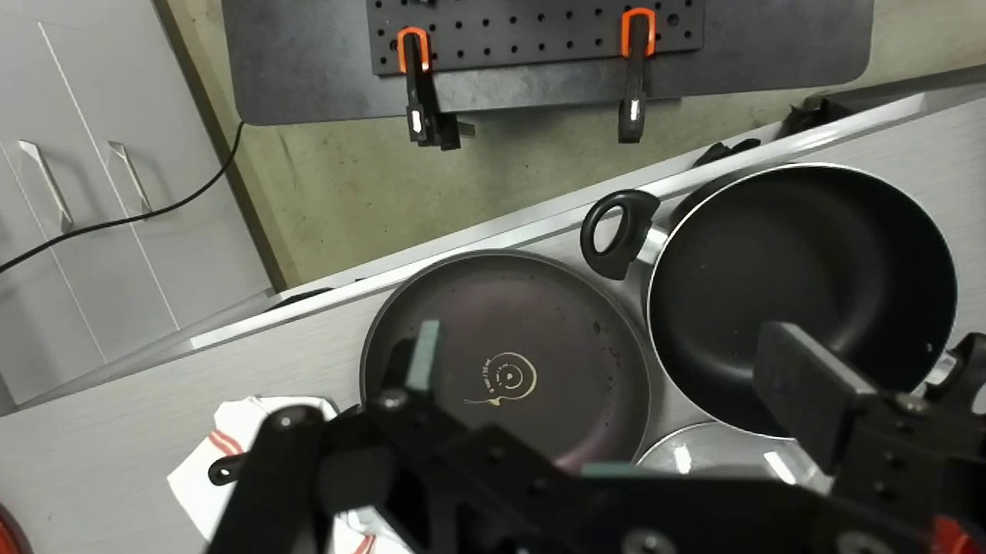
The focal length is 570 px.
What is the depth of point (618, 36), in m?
0.505
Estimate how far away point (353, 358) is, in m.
0.677
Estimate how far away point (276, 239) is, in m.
1.693
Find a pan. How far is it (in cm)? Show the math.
Position in the image: (555, 308)
Endpoints: (380, 307), (650, 391)
Apparent span = √((650 − 380)² + (391 − 307)²) = 283 px
Physical span ≈ 29.5 cm
Distance = focal length × physical span ÷ apparent span = 570 × 29.5 ÷ 283 = 59.4 cm
